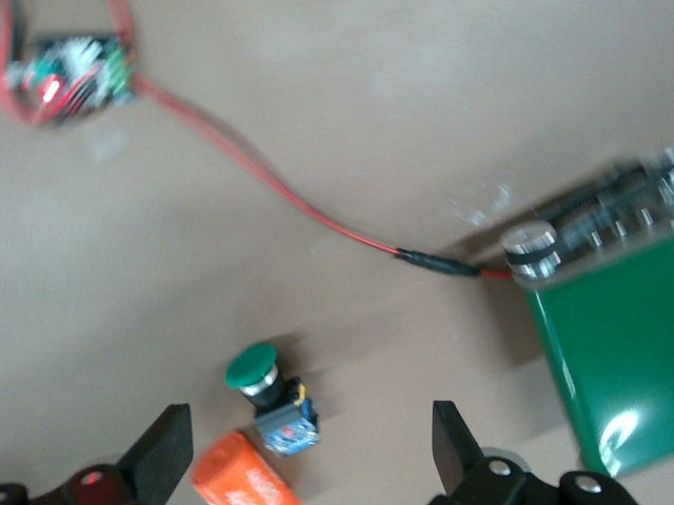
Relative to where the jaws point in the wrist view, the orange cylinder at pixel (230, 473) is 10 cm down.
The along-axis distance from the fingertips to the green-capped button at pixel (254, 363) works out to 11 cm.
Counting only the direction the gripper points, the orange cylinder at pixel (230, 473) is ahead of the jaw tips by 11 cm.
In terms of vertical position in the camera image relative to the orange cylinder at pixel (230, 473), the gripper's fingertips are further up.
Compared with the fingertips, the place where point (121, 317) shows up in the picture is higher.
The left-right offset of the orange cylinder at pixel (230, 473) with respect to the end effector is 7 cm left.
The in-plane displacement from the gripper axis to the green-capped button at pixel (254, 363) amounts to 5 cm left and 2 cm down.
